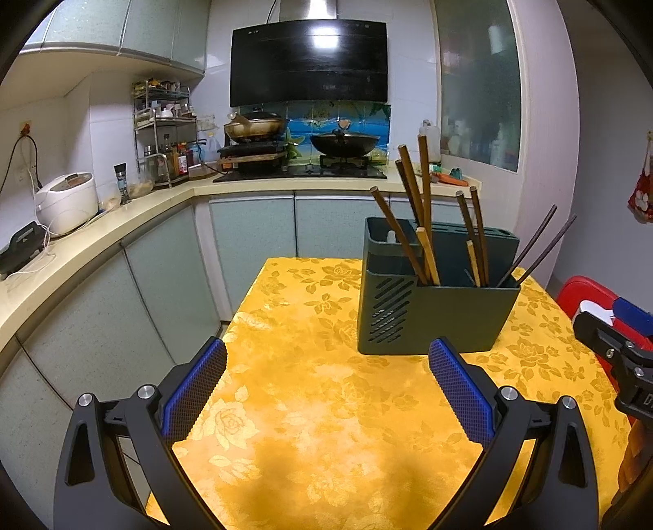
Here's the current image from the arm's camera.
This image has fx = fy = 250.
Which is closer: the spot at pixel (262, 80), the dark green utensil holder at (433, 310)?
Answer: The dark green utensil holder at (433, 310).
how far is it the yellow floral tablecloth at (318, 416) to the dark green utensil holder at (433, 310)
Answer in millimeters.
Answer: 177 millimetres.
Which sits further from the lens, the spot at pixel (332, 135) or the yellow floral tablecloth at (318, 416)?
Answer: The spot at pixel (332, 135).
Camera-to-spot at pixel (520, 143) range? Answer in millimeters.
Answer: 551 millimetres.
Between the spot at pixel (357, 173) and the spot at pixel (435, 472), which is at greater depth?
Answer: The spot at pixel (357, 173).
Give an estimate of the distance between the spot at pixel (435, 472) and the spot at pixel (332, 135). Answer in millimeters.
Answer: 1066 millimetres.
How far back from the lens is the spot at pixel (148, 93)? Answer in millimeters.
Answer: 742 millimetres.
